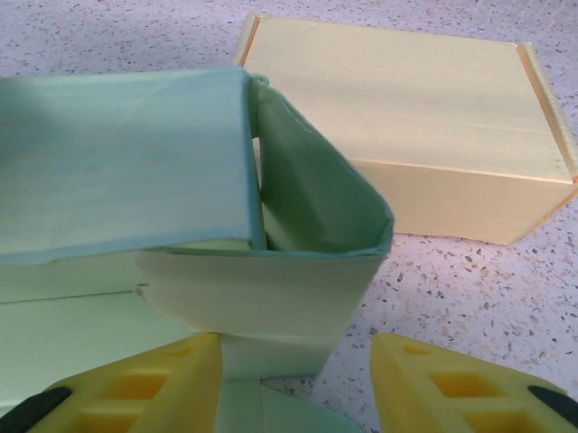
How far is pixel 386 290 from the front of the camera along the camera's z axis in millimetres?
150

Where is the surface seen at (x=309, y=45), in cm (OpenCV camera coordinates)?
(1.0, -8.9, 18.0)

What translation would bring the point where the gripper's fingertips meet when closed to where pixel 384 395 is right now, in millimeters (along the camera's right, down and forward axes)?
(21, 7, -10)

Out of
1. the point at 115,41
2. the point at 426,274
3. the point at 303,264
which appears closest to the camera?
the point at 303,264

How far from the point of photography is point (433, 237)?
6.57 inches

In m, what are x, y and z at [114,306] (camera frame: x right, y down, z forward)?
(-0.039, 0.019, 0.078)

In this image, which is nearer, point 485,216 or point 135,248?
point 135,248

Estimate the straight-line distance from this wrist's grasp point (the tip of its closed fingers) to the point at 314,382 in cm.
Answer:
4.4

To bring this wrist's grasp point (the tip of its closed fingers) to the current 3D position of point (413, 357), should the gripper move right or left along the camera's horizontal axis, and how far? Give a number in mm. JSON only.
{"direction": "right", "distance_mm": 25}

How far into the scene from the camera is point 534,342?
5.50 inches

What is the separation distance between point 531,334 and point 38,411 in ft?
0.54

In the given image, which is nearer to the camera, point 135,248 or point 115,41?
point 135,248

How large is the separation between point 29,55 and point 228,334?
0.852 ft

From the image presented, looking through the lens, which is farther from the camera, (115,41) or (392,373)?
(115,41)

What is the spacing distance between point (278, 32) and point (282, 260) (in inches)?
6.50

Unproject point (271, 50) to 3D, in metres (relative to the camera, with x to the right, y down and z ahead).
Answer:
(-0.009, -0.085, 0.176)

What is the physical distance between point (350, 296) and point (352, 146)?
0.08 m

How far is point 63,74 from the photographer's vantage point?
0.23 m

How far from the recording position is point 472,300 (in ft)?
0.49

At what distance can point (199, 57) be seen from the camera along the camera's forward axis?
0.24 meters

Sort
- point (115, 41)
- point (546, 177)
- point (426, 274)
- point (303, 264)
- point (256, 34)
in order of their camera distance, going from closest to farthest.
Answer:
point (303, 264), point (546, 177), point (426, 274), point (256, 34), point (115, 41)

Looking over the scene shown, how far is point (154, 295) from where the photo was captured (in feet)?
0.24

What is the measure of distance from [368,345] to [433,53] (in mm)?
147

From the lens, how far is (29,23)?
0.26m

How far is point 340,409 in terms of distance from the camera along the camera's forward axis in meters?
0.12

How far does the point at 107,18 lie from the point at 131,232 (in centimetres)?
28.0

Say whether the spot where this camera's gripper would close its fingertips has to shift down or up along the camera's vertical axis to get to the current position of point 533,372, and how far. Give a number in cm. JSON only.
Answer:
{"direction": "down", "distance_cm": 2.4}
